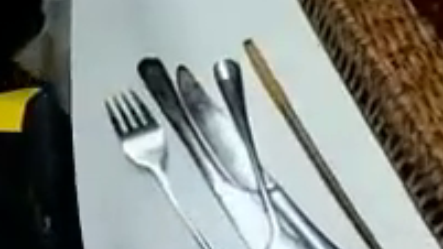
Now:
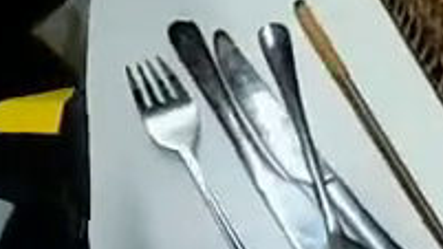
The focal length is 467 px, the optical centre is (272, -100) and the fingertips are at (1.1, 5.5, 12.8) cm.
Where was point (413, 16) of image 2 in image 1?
[344, 51]
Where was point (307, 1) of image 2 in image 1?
[254, 40]
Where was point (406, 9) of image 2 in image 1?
[338, 45]
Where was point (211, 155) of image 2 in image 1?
[177, 170]
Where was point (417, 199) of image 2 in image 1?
[346, 204]
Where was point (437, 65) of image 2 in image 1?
[363, 92]
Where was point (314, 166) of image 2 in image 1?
[260, 178]
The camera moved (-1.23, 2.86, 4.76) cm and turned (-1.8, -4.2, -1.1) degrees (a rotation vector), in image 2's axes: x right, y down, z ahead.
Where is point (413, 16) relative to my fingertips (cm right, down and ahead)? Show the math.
Match in image 1: (344, 51)
Lens distortion: too large to triangulate
Estimated depth ≈ 25.1 cm
Right of the camera ≈ 8.0 cm
Down from the camera ≈ 6.6 cm
Offset = (right, down, depth) - fingertips = (8.0, 6.6, 25.1) - (1.1, 5.5, 12.8) = (6.9, 1.1, 12.3) cm
Between the fingers? no
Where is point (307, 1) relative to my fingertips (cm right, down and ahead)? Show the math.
Match in image 1: (254, 40)
Lens distortion: too large to triangulate
Estimated depth ≈ 28.7 cm
Right of the camera = (x - centre x) × depth / focal length = (307 - 272) × 28.7 / 467 = 2.2 cm
Down from the camera = (y - centre y) × depth / focal length = (1 - (-100)) × 28.7 / 467 = 6.2 cm
Offset = (right, down, depth) - fingertips = (2.2, 6.2, 28.7) - (1.1, 5.5, 12.8) = (1.1, 0.7, 15.9) cm
Between the fingers? no
